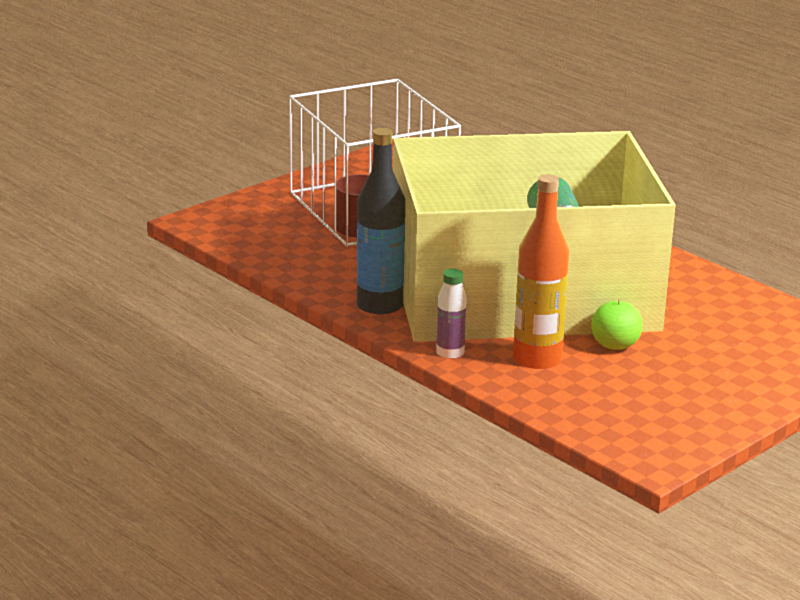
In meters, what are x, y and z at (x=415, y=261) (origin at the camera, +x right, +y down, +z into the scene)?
(0.024, -0.059, 2.777)

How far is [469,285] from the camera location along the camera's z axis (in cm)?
280.2

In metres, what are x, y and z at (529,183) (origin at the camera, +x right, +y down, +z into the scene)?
(0.219, -0.197, 3.061)

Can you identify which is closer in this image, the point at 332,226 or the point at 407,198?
the point at 407,198

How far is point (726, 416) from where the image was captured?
2.653 m

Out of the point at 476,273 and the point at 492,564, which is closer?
the point at 476,273

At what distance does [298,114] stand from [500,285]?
3.032m

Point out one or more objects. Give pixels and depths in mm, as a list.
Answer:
- bottle (541, 284): 2699 mm

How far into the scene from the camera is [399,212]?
9.335ft

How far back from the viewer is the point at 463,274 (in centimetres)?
279.2

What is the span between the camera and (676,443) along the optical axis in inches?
101.72

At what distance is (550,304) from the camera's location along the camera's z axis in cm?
271.7

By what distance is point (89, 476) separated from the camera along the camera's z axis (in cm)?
387.7

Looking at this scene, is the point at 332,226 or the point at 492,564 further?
the point at 492,564

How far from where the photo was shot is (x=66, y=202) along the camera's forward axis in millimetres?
5121

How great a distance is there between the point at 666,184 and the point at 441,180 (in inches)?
94.12

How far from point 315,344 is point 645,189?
1624 millimetres

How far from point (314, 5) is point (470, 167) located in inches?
149.93
